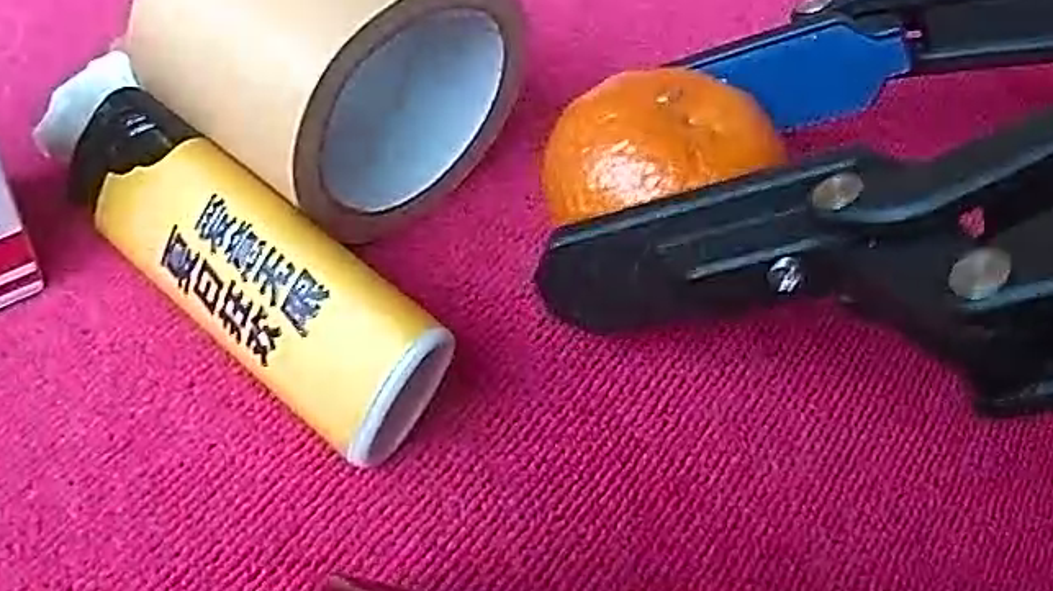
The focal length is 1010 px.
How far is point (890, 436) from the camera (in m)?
0.158
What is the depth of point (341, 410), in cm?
14.0
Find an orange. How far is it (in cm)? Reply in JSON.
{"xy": [646, 136], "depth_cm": 15.1}
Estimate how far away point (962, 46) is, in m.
0.159
